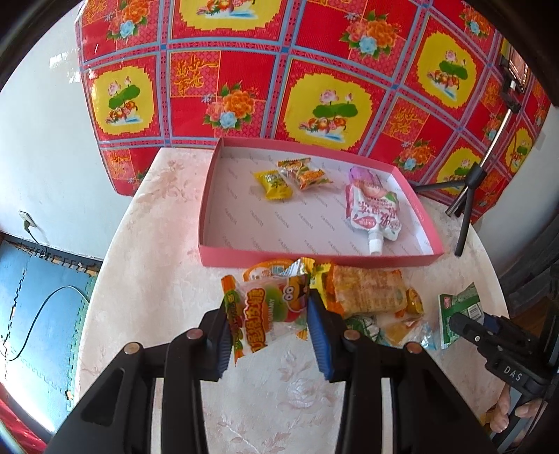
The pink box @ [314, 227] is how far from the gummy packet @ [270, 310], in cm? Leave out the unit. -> 13.5
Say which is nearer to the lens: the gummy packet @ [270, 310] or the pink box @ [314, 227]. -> gummy packet
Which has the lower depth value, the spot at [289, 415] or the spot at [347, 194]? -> spot at [289, 415]
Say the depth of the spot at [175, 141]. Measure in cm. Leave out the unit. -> 26.8
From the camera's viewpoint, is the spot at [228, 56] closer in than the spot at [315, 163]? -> yep
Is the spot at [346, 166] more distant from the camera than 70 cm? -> nope
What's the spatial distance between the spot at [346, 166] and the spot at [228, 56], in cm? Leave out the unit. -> 22.5
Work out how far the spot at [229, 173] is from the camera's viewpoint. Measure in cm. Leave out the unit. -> 24.9
